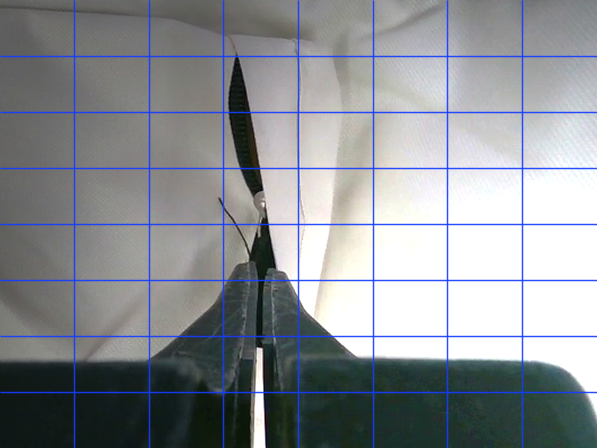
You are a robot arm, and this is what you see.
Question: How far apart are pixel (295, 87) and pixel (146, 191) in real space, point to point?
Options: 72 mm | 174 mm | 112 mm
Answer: 72 mm

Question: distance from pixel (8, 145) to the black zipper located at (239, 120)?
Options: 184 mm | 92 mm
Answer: 92 mm

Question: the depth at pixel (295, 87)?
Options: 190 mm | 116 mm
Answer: 190 mm

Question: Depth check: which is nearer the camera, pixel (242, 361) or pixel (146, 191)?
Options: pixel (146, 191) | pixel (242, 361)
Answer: pixel (242, 361)

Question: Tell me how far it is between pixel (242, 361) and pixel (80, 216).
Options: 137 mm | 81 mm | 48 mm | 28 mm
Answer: 137 mm

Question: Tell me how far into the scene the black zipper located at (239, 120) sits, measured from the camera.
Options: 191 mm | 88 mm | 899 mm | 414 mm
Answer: 191 mm

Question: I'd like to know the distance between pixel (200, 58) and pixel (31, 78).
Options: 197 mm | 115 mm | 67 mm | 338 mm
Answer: 67 mm

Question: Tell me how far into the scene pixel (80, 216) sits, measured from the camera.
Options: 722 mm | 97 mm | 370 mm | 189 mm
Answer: 189 mm

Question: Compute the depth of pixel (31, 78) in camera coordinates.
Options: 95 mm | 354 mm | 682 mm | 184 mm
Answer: 184 mm

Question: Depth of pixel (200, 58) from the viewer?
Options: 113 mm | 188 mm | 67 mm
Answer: 188 mm

